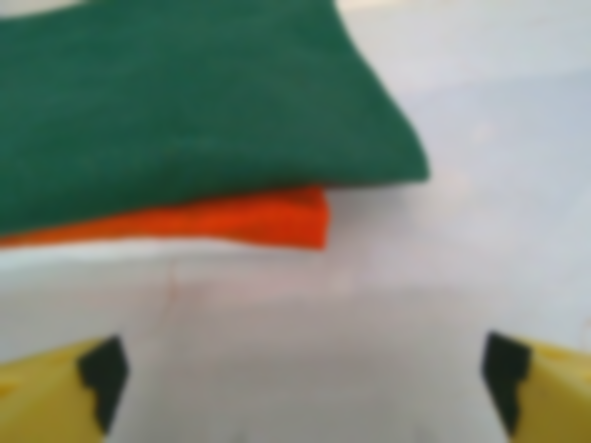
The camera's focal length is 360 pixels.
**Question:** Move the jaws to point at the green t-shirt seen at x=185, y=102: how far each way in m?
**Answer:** left: 0.054, up: 0.049

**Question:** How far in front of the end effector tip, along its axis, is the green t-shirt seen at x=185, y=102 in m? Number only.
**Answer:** 0.106

